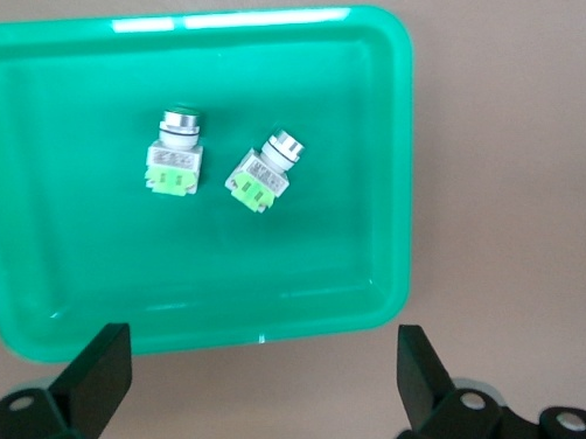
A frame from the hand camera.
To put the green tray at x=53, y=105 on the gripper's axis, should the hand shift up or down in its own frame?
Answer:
It's up in the gripper's frame.
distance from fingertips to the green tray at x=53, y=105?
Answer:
The gap is 10.6 in.
